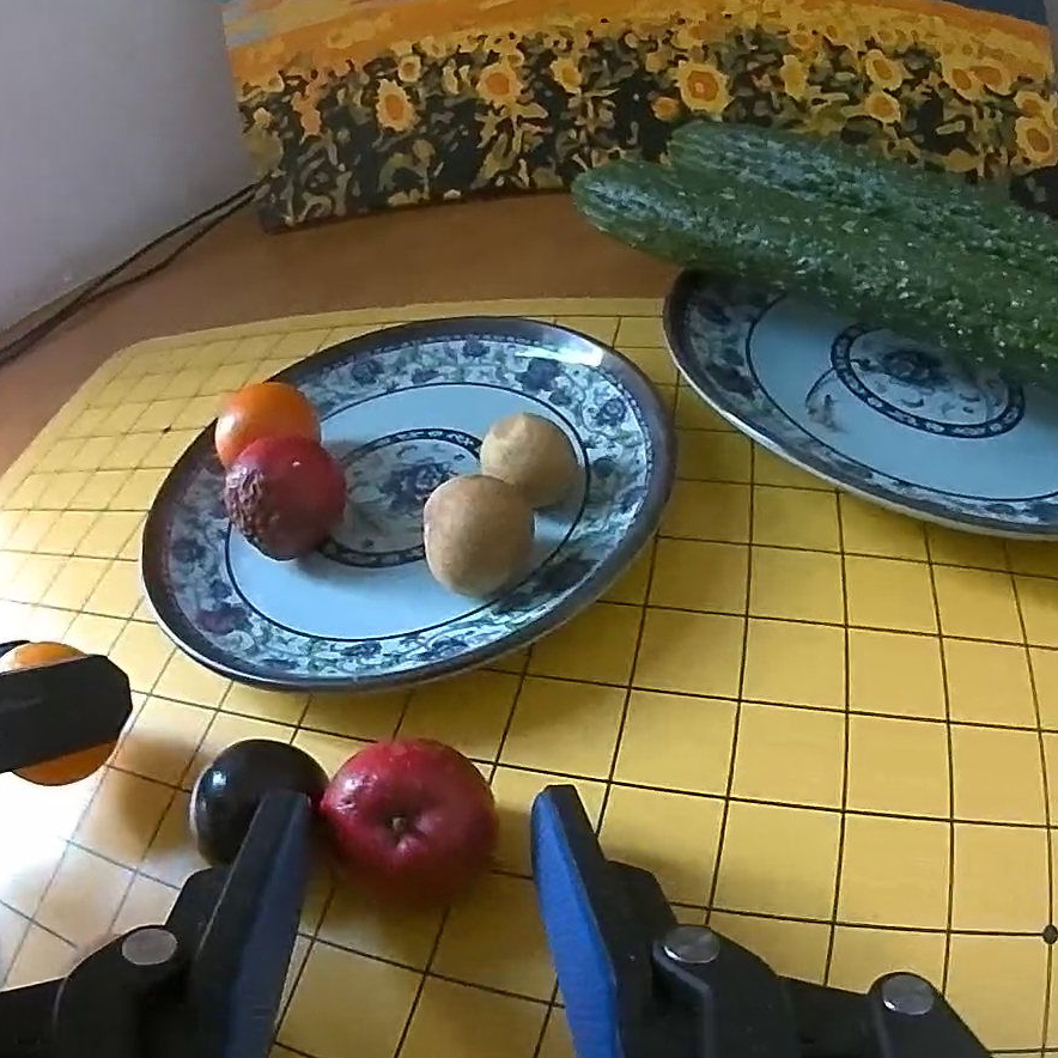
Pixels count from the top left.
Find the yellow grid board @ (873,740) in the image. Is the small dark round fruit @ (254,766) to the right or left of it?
Left

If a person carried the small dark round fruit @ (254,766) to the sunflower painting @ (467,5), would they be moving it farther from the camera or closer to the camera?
Farther

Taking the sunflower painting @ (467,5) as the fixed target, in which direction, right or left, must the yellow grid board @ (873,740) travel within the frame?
Left

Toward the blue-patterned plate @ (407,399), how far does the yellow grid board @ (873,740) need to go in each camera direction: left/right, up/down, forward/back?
Left by 9.6 cm, up by 9.6 cm, forward by 10.5 cm

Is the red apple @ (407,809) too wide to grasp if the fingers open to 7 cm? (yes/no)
No

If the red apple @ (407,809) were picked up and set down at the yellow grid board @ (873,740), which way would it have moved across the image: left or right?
Right

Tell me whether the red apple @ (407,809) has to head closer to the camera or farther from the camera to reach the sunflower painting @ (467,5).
Farther

